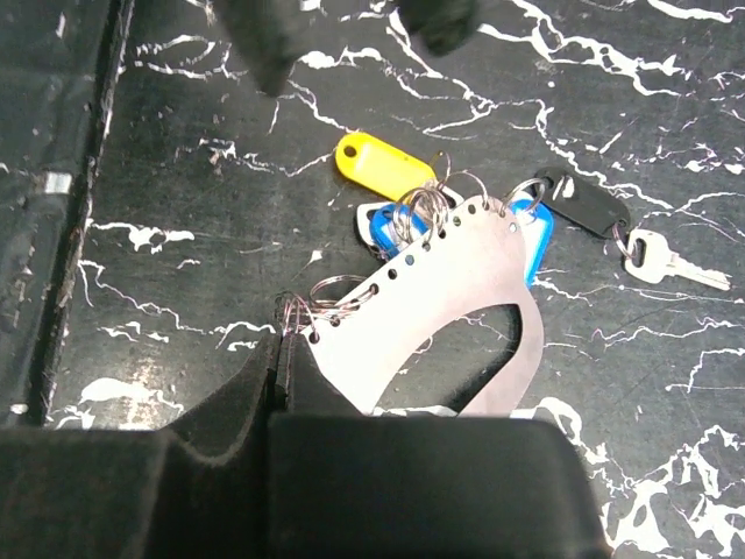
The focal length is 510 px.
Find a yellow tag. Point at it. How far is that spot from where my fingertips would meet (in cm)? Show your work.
Where the fingertips would meet: at (281, 344), depth: about 14.9 cm
Yellow tag: at (374, 163), depth: about 21.8 cm
Ahead = object depth - fingertip depth = 21.8 - 14.9 = 6.9 cm
Right of the fingertips: about 3.6 cm
Down from the fingertips: about -7.0 cm
Straight-line distance = sqrt(ahead^2 + right^2 + down^2) = sqrt(6.9^2 + 3.6^2 + (-7.0)^2) = 10.5 cm
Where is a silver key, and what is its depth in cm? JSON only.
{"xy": [661, 264], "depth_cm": 23.2}
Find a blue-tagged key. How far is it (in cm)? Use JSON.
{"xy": [388, 241], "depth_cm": 21.3}
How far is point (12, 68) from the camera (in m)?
0.22
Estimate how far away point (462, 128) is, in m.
0.24
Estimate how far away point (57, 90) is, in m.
0.22
